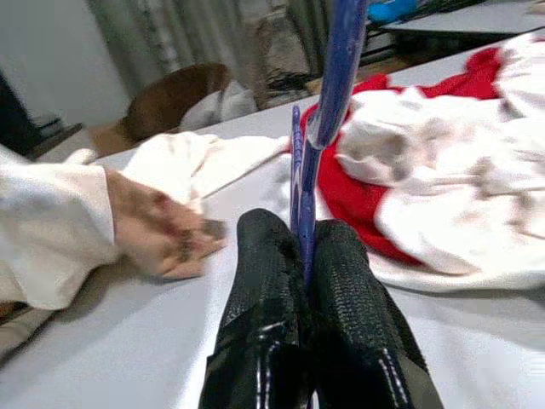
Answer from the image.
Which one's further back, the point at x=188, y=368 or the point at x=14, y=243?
The point at x=14, y=243 is more distant.
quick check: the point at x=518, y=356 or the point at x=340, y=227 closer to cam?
Should be the point at x=340, y=227.
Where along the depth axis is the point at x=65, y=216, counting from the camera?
I'd estimate 269 millimetres.
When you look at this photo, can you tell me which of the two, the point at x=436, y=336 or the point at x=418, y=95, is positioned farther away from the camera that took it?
The point at x=418, y=95 is farther.
